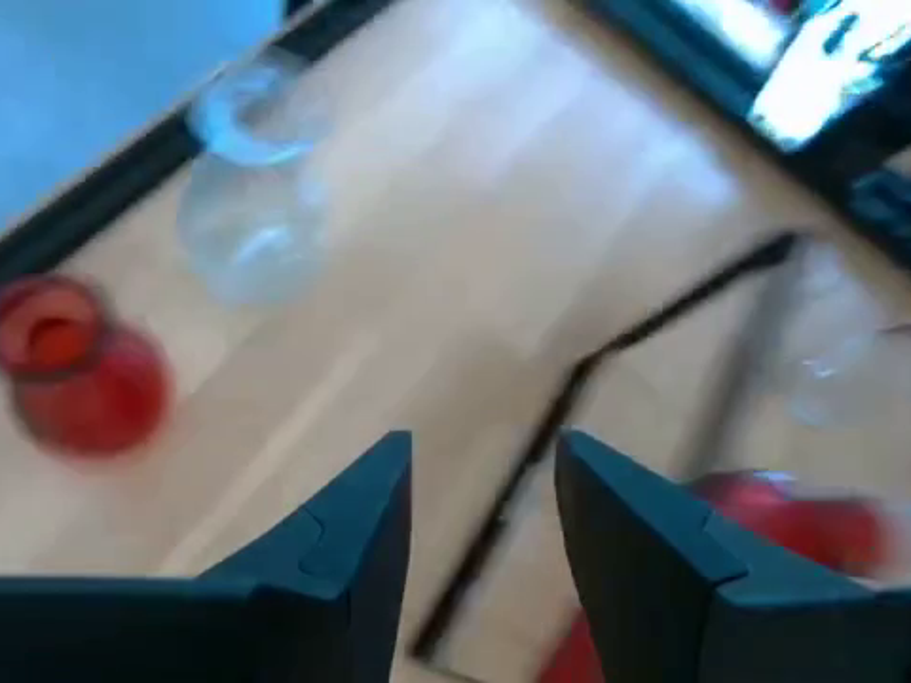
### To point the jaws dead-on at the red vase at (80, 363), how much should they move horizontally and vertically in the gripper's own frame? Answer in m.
Left by 0.143 metres; down by 0.030 metres

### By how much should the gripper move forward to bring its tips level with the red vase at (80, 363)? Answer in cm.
About 12.1 centimetres

